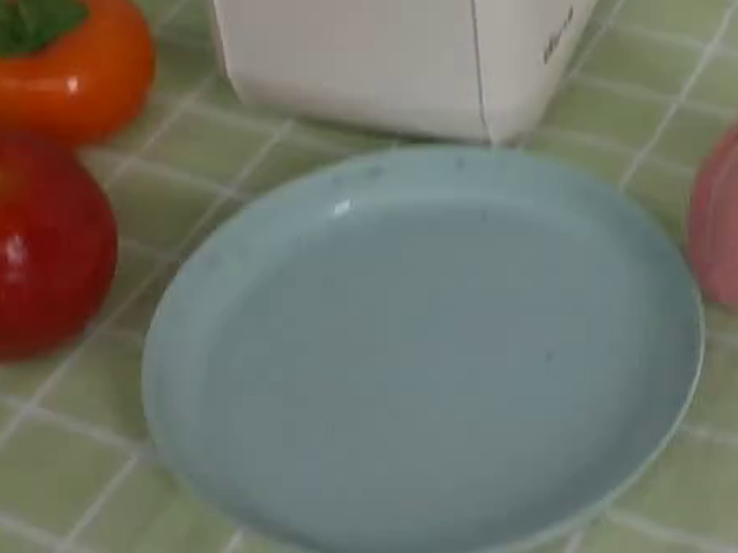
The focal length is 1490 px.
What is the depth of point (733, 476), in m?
0.474
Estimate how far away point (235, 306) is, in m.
0.543
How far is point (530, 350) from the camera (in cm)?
51.8
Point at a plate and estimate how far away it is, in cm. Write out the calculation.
Pixel: (421, 354)
Opposite edges: (142, 366), (703, 342)
Apparent size = sqrt((703 - 142)^2 + (366 - 342)^2) = 562 px
Real size ≈ 19.0 cm
Distance = focal length * real size / apparent size = 1490 * 19.0 / 562 = 50.4 cm
